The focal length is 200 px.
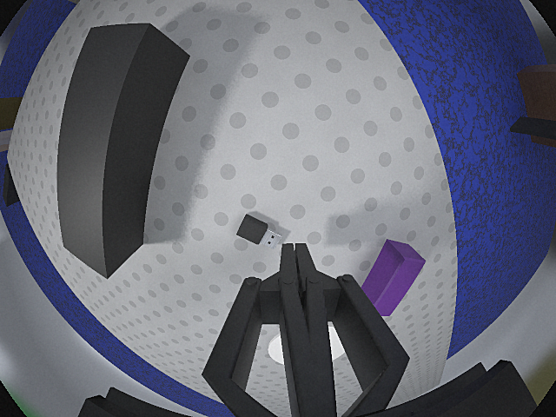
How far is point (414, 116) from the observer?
0.12 meters

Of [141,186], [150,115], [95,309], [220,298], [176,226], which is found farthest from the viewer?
[95,309]

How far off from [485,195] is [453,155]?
0.59 m

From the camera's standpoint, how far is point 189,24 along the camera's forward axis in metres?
0.09

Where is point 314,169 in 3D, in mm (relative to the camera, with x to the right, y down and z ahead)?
(25, -26, 132)

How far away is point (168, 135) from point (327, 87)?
11.3cm

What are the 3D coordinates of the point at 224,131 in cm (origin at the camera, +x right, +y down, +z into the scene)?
(-3.5, -5.0, 12.3)

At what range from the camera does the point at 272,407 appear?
298 millimetres

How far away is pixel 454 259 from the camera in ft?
0.53

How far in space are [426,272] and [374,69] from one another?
0.19 meters

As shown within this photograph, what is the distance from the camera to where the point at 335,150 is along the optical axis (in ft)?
0.42

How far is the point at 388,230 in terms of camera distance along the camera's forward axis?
14.8cm

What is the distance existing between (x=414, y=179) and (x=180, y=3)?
9.15 inches

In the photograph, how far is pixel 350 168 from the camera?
0.13 metres

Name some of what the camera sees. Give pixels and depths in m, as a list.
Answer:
- block (392, 275): 0.128 m
- plug (258, 232): 0.138 m

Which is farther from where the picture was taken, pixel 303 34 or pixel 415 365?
pixel 415 365

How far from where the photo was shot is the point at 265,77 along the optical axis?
11.2 cm

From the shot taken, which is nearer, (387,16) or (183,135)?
(183,135)
